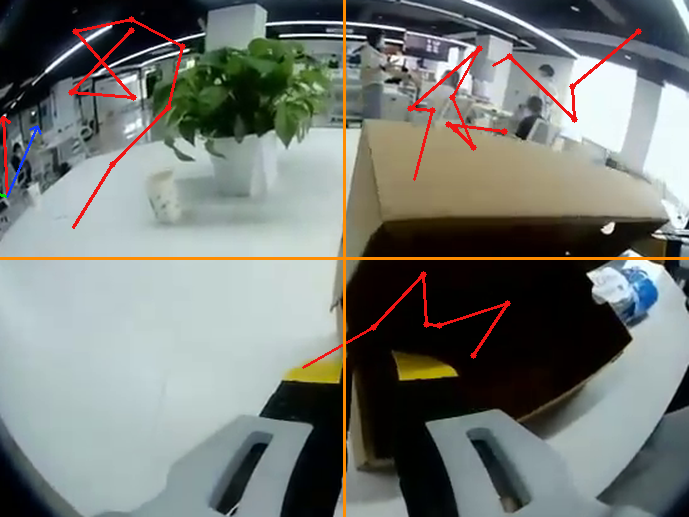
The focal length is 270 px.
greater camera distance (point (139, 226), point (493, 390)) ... Point (139, 226)
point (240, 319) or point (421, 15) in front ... Point (240, 319)
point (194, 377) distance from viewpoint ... 0.218 meters
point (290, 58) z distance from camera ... 0.374 meters
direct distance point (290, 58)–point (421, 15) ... 6.214 meters
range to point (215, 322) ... 0.273 meters
